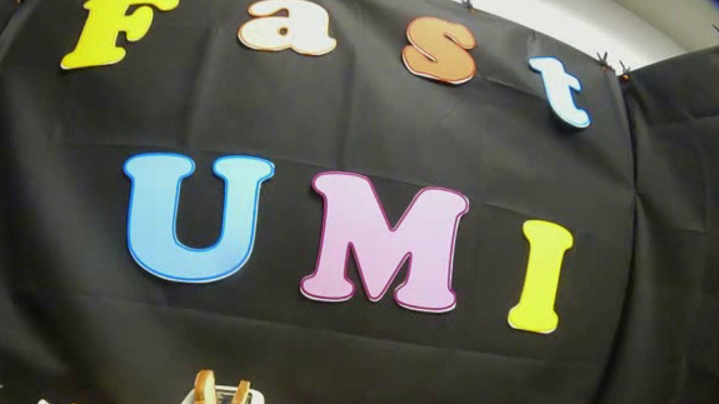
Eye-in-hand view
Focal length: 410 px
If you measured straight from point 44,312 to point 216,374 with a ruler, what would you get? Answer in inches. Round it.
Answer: 16 in
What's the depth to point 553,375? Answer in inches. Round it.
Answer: 36 in
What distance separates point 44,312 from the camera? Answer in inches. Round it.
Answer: 25 in
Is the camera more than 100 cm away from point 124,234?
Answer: no
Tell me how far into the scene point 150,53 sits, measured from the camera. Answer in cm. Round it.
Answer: 85 cm
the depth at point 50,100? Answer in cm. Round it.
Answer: 77 cm
